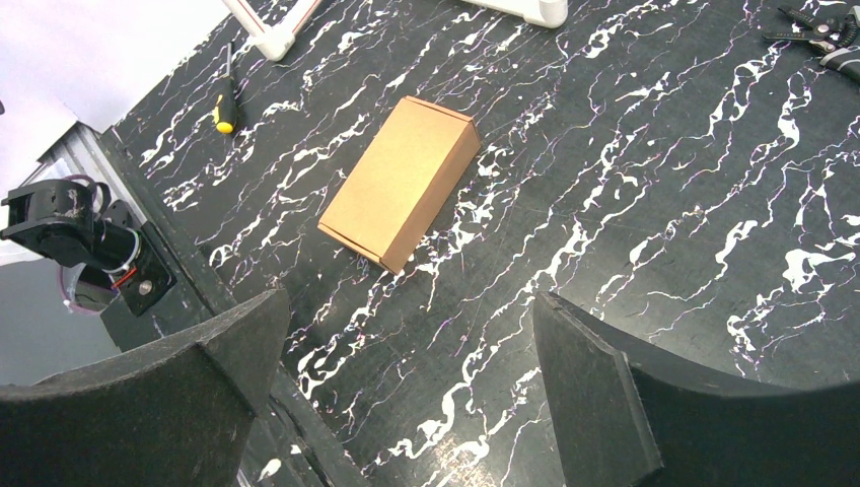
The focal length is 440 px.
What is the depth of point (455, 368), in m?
0.434
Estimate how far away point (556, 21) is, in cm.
52.8
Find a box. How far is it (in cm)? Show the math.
Pixel: (383, 208)
Edges: (357, 250), (447, 109)
Span in pixels = sqrt((447 - 357)^2 + (250 - 109)^2) = 167 px
True span: about 18.2 cm
Distance from the camera = focal length * true span / span in pixels = 440 * 18.2 / 167 = 48.0 cm
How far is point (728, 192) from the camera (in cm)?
41.8
